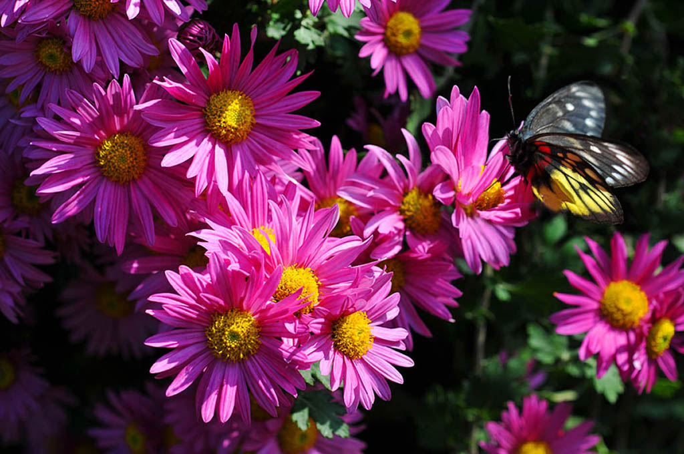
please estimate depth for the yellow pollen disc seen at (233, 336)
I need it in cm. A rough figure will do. 27 cm
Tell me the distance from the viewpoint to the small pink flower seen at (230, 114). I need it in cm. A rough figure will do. 28 cm
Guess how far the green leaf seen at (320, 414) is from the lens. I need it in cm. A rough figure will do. 29 cm
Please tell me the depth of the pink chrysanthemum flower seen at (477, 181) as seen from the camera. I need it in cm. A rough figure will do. 29 cm
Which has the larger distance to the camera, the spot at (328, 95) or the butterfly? the spot at (328, 95)
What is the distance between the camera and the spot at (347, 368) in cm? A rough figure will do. 27 cm
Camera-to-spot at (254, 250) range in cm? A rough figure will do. 27 cm
